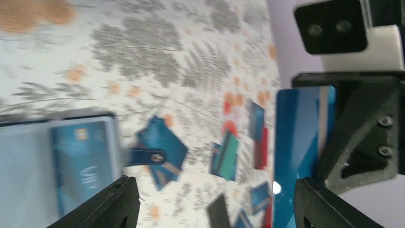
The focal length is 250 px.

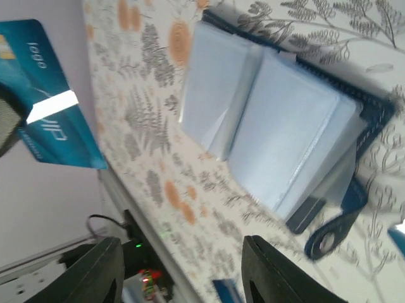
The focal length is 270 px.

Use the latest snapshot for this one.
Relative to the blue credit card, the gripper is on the right.
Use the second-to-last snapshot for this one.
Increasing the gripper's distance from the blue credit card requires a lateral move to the right.
